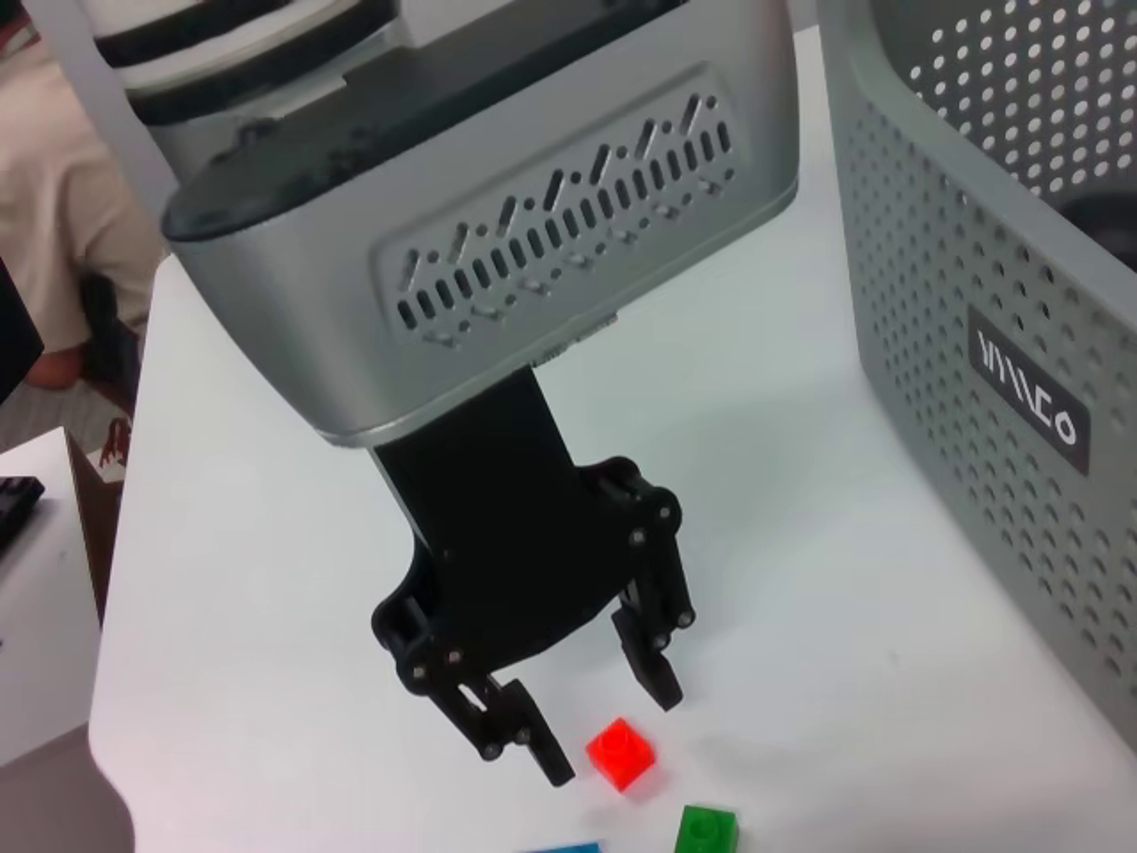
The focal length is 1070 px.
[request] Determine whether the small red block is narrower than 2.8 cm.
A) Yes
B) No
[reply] A) Yes
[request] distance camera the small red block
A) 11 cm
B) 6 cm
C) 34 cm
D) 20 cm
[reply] C) 34 cm
